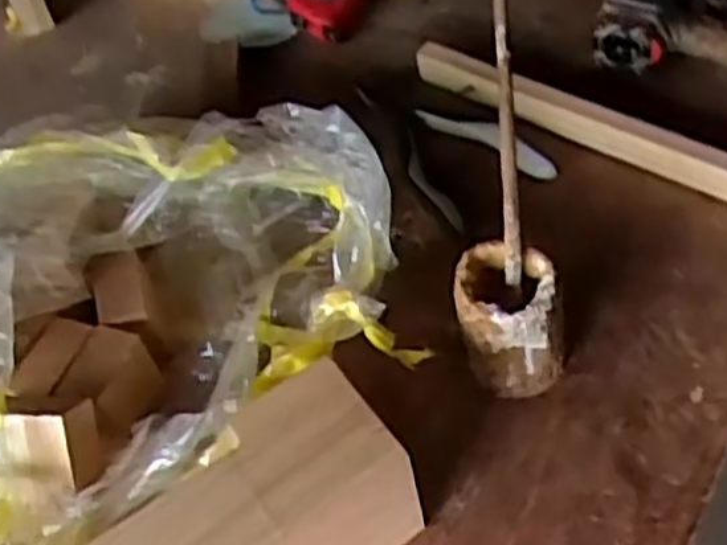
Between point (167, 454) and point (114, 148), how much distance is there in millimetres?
208

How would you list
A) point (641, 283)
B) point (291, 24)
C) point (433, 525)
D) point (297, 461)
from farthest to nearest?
1. point (291, 24)
2. point (641, 283)
3. point (433, 525)
4. point (297, 461)

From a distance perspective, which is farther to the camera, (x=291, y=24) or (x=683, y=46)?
(x=291, y=24)

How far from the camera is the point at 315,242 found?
72.6cm

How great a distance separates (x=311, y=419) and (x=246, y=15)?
474 millimetres

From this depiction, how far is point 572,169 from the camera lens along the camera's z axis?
72.5cm

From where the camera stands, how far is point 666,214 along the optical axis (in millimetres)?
700

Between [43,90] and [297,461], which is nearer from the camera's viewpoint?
[297,461]

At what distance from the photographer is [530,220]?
708mm

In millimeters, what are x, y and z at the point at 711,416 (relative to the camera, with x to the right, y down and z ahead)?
(225, 93, 597)

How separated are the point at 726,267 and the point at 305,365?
310 millimetres

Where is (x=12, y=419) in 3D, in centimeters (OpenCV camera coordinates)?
(-20.6, 8.8, 58.7)

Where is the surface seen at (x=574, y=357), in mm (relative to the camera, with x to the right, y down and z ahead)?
(144, 58, 641)

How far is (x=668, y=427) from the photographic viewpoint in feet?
1.955

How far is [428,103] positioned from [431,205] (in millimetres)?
108

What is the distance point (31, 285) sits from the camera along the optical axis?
65.4 centimetres

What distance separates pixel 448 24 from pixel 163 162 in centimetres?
29.8

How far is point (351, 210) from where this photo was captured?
2.230ft

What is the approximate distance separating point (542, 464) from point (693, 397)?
0.364 ft

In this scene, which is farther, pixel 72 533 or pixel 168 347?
pixel 168 347

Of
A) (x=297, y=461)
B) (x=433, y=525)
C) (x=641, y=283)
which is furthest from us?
(x=641, y=283)

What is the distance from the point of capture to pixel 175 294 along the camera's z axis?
703mm

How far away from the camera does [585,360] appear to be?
64.3 cm
